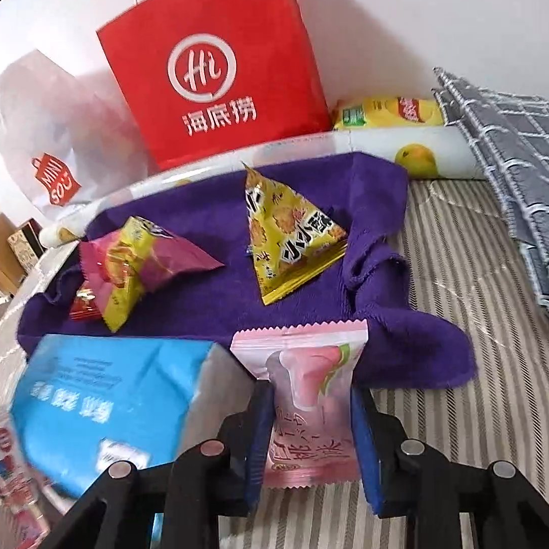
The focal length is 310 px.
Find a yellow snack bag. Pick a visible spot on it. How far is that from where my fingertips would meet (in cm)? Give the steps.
Where the fingertips would meet: pixel (313, 396), depth ≈ 12.9 cm
Yellow snack bag: pixel (297, 241), depth ≈ 18.5 cm
Forward = object depth - fingertip depth = 18.5 - 12.9 = 5.6 cm
Right of the fingertips ≈ -0.9 cm
Down from the fingertips ≈ -7.9 cm
Distance = √(forward² + right² + down²) = √(5.6² + (-0.9)² + (-7.9)²) = 9.7 cm
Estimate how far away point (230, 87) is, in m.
0.260
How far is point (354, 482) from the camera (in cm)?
12.9
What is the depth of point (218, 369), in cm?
12.8
